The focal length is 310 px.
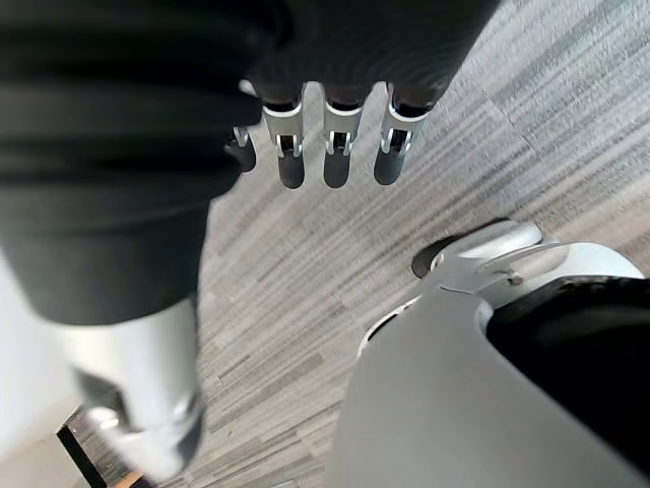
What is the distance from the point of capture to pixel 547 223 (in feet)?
1.61

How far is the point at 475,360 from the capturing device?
0.460ft

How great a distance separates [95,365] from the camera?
6.9 cm

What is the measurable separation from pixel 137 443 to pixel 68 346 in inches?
1.38

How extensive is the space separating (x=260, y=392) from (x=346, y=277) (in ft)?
1.40

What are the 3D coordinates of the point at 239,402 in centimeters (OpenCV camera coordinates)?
(-21.9, 41.1, 86.3)

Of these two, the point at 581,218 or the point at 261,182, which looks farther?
the point at 261,182

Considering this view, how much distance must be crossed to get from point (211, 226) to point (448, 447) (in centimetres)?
69.5

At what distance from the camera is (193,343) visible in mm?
83

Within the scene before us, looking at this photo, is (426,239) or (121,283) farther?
(426,239)

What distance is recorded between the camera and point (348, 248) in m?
0.62

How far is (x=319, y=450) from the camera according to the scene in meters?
0.80

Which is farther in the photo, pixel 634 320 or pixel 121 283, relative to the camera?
pixel 634 320

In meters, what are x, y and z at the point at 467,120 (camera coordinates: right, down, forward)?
(0.243, -0.218, 0.494)

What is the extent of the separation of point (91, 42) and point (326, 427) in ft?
2.83

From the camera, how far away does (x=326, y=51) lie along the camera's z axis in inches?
2.58

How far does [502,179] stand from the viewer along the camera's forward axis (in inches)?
19.59

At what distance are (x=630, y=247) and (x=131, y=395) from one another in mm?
651

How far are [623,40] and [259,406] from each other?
39.70 inches

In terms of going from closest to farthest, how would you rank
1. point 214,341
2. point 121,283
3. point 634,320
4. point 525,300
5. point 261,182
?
point 121,283
point 634,320
point 525,300
point 261,182
point 214,341

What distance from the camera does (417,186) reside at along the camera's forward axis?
0.55m

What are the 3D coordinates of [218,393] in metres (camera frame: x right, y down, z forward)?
(-0.282, 0.397, 0.883)

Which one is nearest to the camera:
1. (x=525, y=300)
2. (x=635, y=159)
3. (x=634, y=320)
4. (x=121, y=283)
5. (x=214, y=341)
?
(x=121, y=283)
